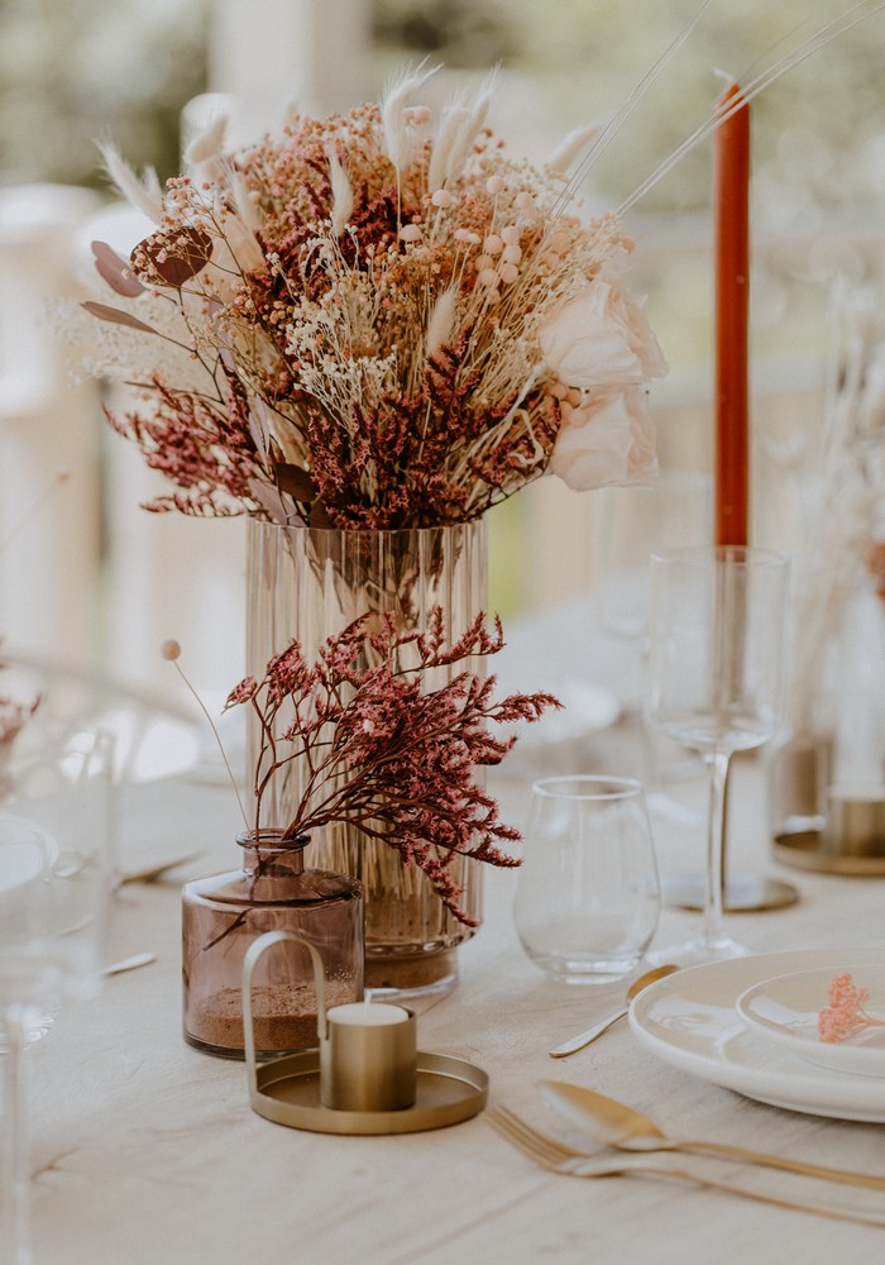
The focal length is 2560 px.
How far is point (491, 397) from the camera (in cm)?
125.4
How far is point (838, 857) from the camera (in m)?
1.553
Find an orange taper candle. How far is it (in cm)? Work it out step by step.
Pixel: (732, 319)
Edges: (732, 84), (732, 543)
Apparent size = 543 - 84 = 459 px
Physical size: about 26.0 cm
Depth = focal length * physical size / apparent size = 2560 * 26.0 / 459 = 145.0 cm
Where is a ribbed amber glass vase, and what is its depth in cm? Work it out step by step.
Pixel: (319, 610)
Edges: (349, 530), (410, 993)
Apparent size = sqrt((410 - 349)^2 + (993 - 530)^2) = 467 px
Physical size: about 23.3 cm
Depth = focal length * physical size / apparent size = 2560 * 23.3 / 467 = 127.7 cm
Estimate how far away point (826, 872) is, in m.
1.546
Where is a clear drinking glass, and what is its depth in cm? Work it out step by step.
Pixel: (717, 682)
Edges: (706, 959), (721, 549)
Apparent size = sqrt((721 - 706)^2 + (959 - 549)^2) = 410 px
Physical size: about 22.1 cm
Depth = focal length * physical size / apparent size = 2560 * 22.1 / 410 = 138.0 cm
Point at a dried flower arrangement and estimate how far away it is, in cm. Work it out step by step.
Pixel: (377, 325)
Edges: (84, 305), (655, 340)
Apparent size = sqrt((655 - 84)^2 + (340 - 305)^2) = 572 px
Physical size: about 27.8 cm
Depth = focal length * physical size / apparent size = 2560 * 27.8 / 572 = 124.4 cm
